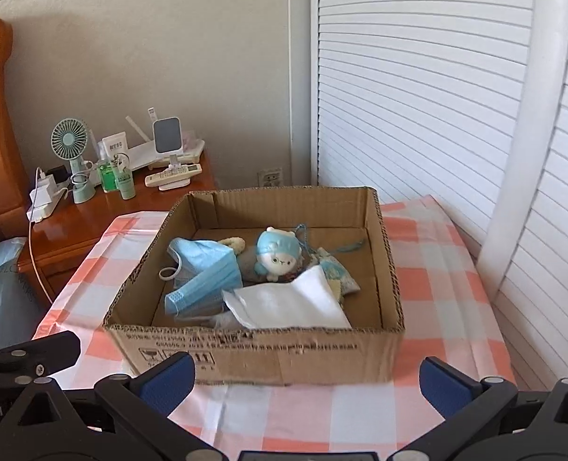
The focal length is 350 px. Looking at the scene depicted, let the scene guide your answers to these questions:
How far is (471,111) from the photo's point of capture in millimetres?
428

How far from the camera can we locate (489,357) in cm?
29.2

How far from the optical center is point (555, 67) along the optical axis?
0.243 m

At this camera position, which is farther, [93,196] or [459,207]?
[93,196]

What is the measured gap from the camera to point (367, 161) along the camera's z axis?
2.575 feet

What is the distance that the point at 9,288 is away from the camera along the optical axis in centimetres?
57.8

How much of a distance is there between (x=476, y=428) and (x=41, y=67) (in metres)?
1.134

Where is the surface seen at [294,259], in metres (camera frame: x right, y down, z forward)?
(0.011, 0.030, 0.368)

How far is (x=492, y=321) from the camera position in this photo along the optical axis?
33.5 cm

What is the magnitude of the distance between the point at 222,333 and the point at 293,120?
0.921 m

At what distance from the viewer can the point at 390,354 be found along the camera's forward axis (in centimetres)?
25.7

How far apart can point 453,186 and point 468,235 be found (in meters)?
0.082

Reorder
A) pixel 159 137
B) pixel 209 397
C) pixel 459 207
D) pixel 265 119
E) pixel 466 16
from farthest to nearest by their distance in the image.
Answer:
pixel 265 119
pixel 159 137
pixel 459 207
pixel 466 16
pixel 209 397

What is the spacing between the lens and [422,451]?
5.2 cm

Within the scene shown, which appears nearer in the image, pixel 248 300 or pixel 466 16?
pixel 248 300

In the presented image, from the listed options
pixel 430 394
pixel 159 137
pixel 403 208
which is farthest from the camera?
pixel 159 137

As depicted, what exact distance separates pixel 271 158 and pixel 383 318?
89.3 centimetres

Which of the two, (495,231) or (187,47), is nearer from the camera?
(495,231)

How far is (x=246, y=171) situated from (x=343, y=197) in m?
0.726

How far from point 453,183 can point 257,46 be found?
0.715 meters

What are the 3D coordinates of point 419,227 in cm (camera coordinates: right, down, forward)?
(19.7, -0.7, 48.5)

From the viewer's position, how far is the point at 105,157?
76.0 centimetres

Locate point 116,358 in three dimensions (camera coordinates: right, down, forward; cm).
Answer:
(-18.6, 13.3, 33.2)
